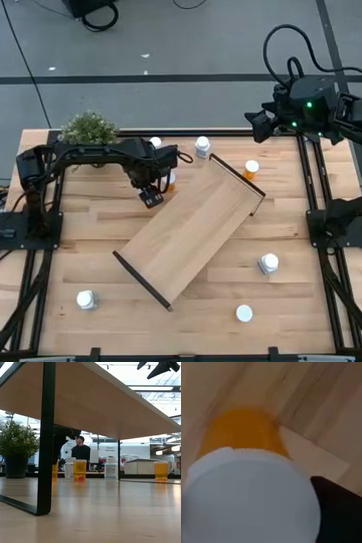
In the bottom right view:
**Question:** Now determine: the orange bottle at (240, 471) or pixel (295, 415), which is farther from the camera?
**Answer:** Pixel (295, 415)

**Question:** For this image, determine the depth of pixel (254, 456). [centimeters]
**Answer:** 8.7 centimeters

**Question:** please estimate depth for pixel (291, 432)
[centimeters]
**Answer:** 15.6 centimeters

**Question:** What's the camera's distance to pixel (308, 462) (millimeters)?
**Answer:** 164 millimeters

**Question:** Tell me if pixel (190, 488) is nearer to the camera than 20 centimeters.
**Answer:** Yes

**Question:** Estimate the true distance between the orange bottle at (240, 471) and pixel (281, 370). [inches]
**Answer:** 2.8 inches

